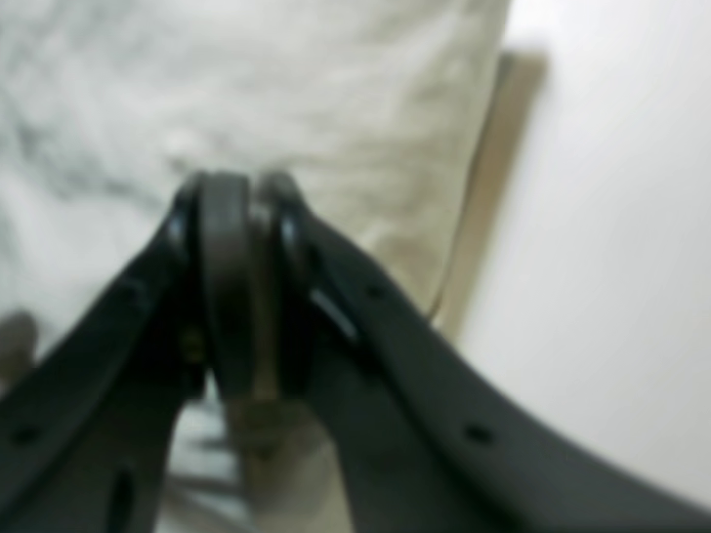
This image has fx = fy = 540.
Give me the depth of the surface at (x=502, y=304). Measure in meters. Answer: 0.152 m
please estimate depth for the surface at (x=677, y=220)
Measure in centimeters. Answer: 14.0 cm
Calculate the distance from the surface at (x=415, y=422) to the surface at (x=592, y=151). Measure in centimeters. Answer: 11.0 cm
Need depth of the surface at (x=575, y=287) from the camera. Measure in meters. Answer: 0.146 m
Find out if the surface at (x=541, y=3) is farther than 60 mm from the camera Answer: yes
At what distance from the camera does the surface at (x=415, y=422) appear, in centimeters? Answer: 6.3 cm
